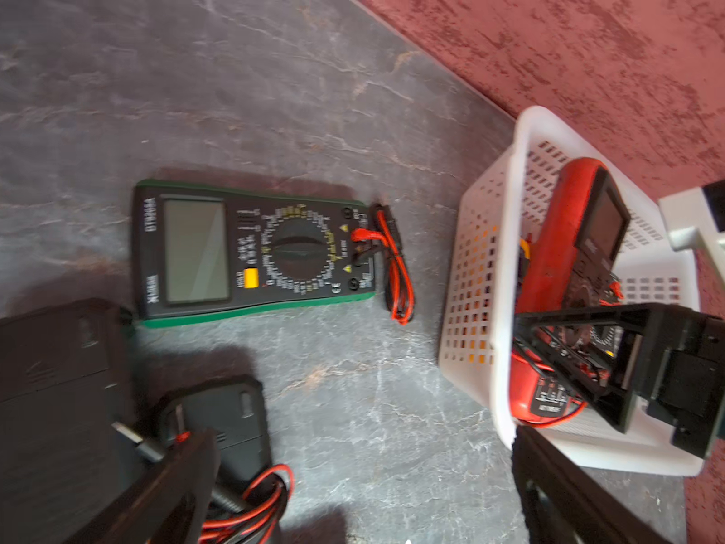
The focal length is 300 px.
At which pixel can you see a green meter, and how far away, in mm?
(251, 249), 213 mm

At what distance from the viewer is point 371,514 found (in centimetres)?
26.0

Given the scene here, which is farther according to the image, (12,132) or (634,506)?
(634,506)

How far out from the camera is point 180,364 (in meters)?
0.21

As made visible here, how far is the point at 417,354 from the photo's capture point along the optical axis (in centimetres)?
30.1

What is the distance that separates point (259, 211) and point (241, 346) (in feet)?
0.31

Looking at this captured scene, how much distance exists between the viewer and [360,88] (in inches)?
12.04

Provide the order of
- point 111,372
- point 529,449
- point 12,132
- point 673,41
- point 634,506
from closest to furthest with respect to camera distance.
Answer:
point 529,449, point 111,372, point 12,132, point 673,41, point 634,506

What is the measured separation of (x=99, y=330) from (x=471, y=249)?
278mm

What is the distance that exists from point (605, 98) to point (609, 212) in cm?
27.0

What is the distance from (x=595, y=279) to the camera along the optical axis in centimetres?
24.1

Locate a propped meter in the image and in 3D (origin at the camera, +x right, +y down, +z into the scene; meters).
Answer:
(561, 245), at (0.145, -0.018, 0.222)

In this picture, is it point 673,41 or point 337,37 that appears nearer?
point 337,37

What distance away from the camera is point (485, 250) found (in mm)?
266

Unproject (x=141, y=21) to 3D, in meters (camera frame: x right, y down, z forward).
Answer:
(-0.160, -0.170, 0.221)

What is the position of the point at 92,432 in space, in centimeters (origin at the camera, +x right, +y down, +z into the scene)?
(-12.9, 7.2, 14.6)

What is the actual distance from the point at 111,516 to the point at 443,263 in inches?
12.07

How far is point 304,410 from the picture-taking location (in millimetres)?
243

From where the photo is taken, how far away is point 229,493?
17.0 cm
